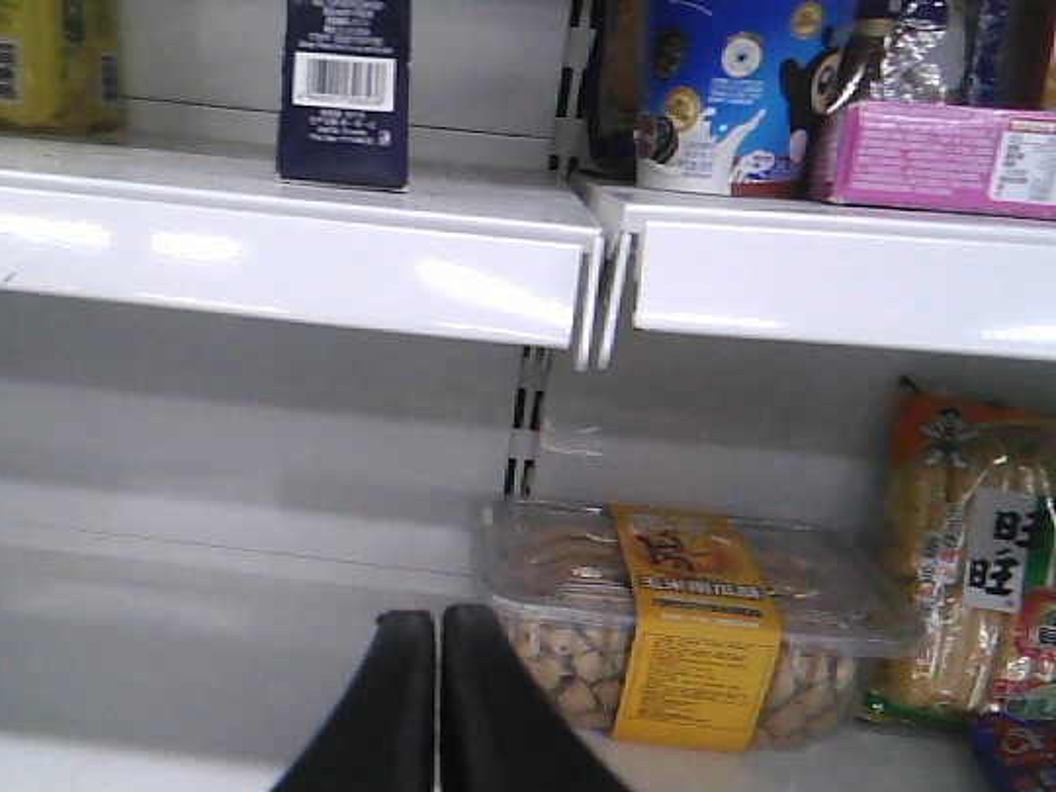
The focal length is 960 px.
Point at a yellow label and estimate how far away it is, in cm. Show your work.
Position in the image: (706, 646)
Endpoints: (637, 628), (778, 626)
Span in pixels = √((778 - 637)² + (628 - 626)²) = 141 px
Physical span ≈ 7.0 cm
Depth = focal length × physical span / span in pixels = 960 × 7.0 / 141 = 47.7 cm
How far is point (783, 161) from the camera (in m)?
0.378
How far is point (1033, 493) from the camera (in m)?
0.559
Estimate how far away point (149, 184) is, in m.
0.269
